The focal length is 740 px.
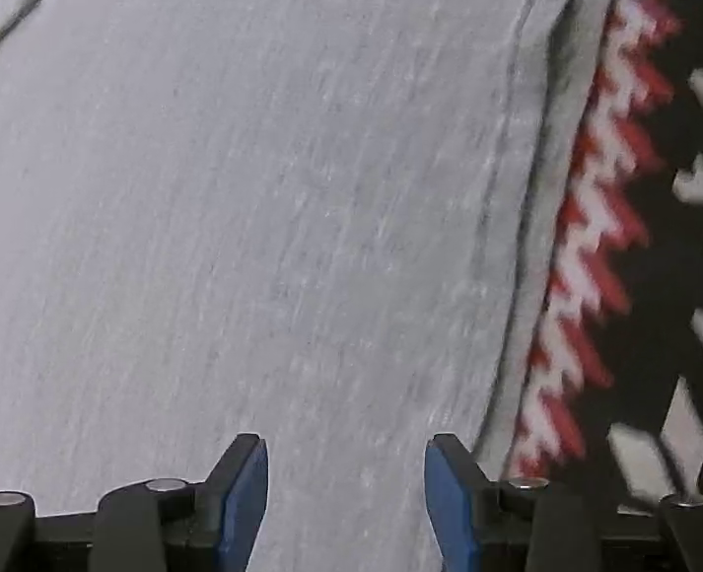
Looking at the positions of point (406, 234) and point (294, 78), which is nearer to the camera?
point (406, 234)

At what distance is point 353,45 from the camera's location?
0.805ft

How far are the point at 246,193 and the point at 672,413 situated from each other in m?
0.158

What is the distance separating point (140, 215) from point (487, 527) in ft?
0.690

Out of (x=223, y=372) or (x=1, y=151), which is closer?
(x=223, y=372)

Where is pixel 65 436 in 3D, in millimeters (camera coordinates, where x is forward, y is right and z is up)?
(268, -113, -60)

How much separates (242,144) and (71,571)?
0.633 ft

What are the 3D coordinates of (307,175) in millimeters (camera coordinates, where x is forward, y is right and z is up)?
(243, -15, 37)

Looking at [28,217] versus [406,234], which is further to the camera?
[28,217]

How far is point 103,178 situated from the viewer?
0.931ft

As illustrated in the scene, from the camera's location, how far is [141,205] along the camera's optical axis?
27.2 cm

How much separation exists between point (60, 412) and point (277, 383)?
0.101m

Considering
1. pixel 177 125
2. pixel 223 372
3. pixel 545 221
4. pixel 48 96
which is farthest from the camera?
pixel 48 96

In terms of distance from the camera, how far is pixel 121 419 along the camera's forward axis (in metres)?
0.257

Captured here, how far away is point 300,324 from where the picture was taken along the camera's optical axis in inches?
9.21

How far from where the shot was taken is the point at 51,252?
289mm

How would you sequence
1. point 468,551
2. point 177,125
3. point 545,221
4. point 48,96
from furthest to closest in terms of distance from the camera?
1. point 48,96
2. point 177,125
3. point 545,221
4. point 468,551

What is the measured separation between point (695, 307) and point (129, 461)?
197mm

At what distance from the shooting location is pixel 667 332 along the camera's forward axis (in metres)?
0.184

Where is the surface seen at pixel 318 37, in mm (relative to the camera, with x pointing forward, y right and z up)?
(252, -12, 90)

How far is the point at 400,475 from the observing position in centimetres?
21.1

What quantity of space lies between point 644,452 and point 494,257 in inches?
2.80

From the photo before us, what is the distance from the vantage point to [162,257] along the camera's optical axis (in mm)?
262
